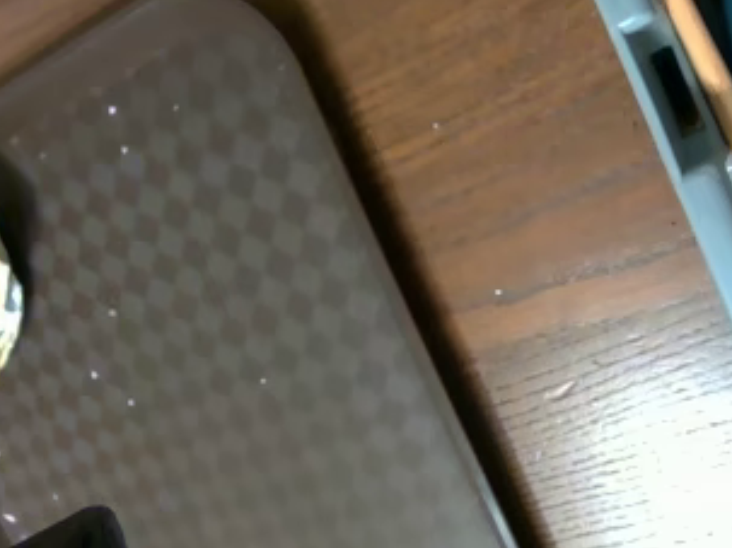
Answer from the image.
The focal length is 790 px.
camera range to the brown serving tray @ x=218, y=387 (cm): 35.0
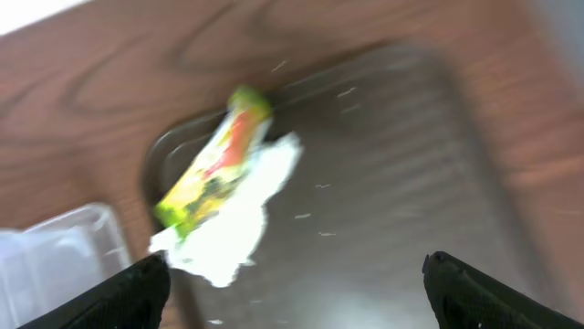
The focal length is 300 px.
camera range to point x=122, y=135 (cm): 28.8
